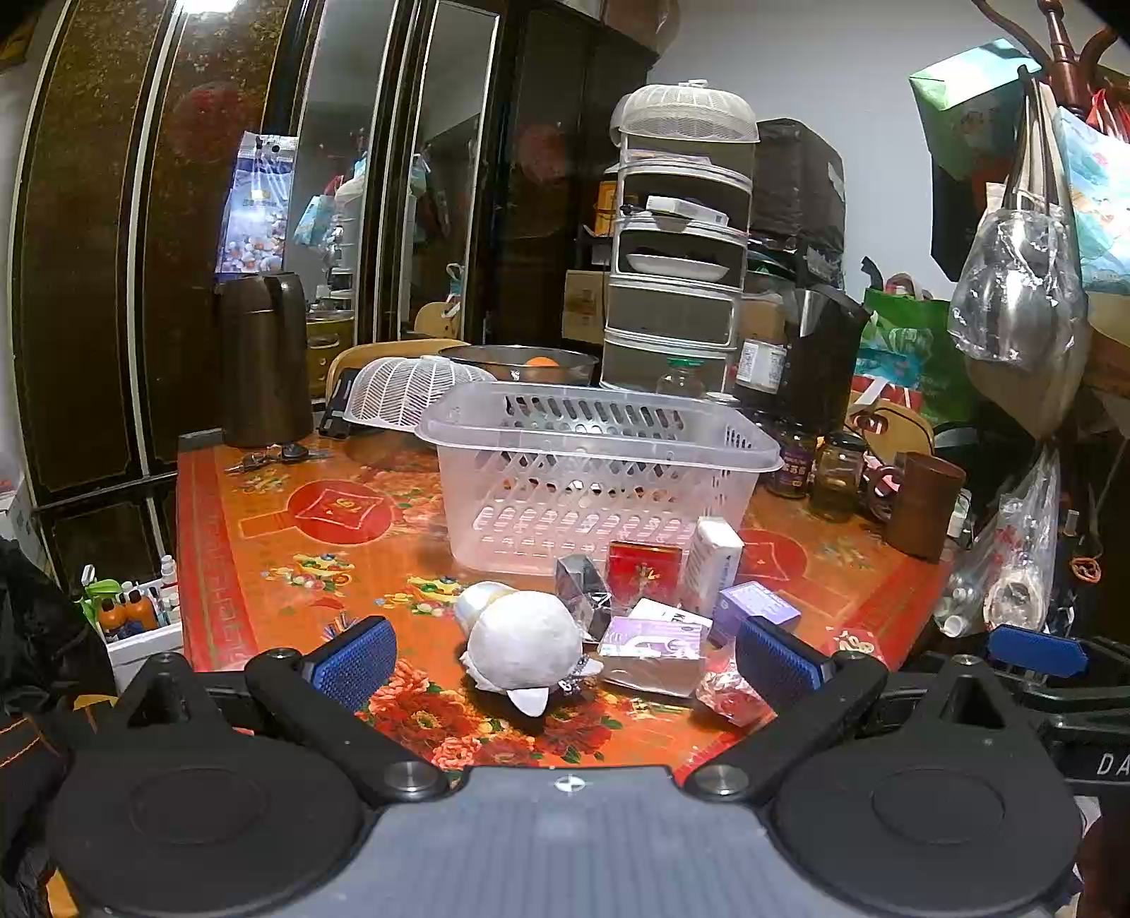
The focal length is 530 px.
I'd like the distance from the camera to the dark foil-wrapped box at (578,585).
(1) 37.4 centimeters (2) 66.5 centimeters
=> (1)
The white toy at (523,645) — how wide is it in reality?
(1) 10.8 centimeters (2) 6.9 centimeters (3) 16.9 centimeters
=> (2)
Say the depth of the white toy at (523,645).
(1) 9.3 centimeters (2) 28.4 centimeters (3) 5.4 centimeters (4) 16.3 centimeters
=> (2)
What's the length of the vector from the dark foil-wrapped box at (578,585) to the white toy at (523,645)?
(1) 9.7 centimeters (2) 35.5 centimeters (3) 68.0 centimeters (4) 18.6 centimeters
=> (1)
